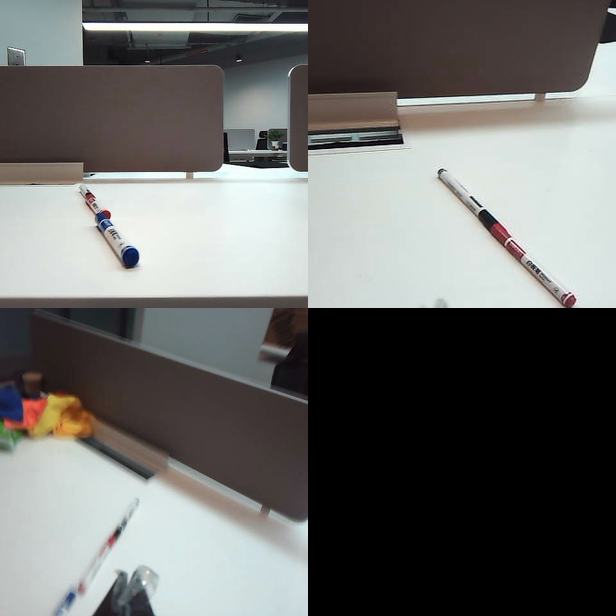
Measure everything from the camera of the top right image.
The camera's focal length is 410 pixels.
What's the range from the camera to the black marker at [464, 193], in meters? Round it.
0.62
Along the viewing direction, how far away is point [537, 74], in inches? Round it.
34
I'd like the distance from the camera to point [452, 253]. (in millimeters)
532
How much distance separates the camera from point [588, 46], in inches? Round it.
33
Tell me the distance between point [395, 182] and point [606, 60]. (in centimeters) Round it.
79
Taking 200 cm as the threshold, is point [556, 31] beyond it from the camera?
no
